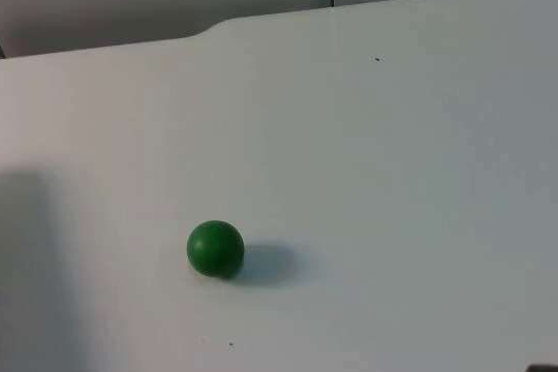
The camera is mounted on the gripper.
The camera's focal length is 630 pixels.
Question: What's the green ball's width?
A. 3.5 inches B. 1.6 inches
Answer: B. 1.6 inches

